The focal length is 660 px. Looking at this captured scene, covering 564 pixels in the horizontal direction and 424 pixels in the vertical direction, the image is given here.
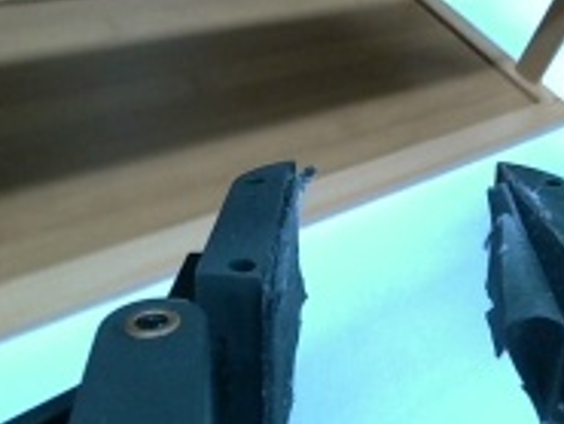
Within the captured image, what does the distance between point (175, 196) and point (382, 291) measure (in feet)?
0.35

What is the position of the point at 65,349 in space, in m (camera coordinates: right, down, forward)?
(-0.081, 0.052, 0.261)

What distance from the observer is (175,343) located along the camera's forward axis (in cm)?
6.8

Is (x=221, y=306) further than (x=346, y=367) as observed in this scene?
No

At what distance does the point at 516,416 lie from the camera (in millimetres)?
281

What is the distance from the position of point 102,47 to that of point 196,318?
1.107 ft

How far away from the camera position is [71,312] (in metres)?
0.27

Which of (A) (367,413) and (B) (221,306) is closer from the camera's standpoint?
(B) (221,306)

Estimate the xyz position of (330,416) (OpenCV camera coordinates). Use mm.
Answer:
(20, 81, 264)

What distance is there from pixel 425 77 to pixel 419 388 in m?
0.23

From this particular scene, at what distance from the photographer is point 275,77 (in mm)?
395

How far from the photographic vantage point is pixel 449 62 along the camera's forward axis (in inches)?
17.77

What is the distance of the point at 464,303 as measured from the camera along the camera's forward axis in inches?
12.46

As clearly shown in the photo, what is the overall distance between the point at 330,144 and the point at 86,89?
132 millimetres

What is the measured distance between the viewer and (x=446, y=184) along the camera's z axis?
0.37 m

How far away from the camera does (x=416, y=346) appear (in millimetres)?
295

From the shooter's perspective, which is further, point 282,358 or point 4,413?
point 4,413
